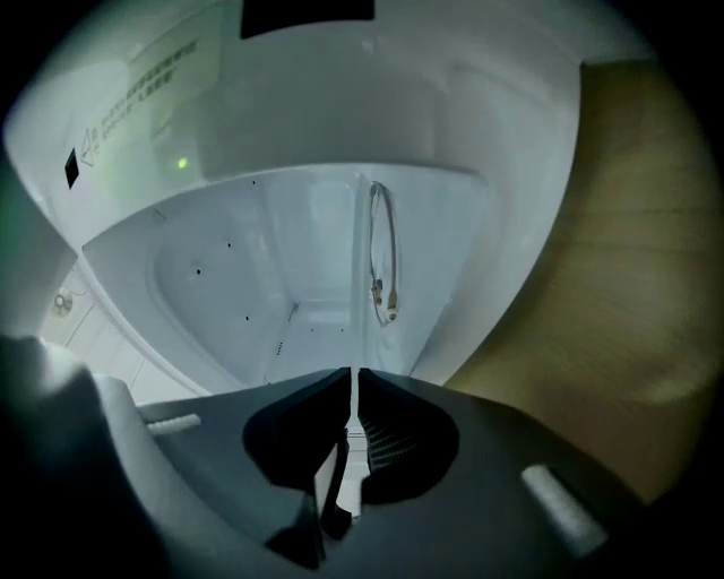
closer one? pixel [270, 319] / pixel [321, 308] pixel [270, 319]
I need to know: is pixel [265, 320] over 20 inches from the camera? Return a boolean. False
Please determine how far apart pixel [270, 319] and pixel [265, 320] are. Measure in inches. 0.9
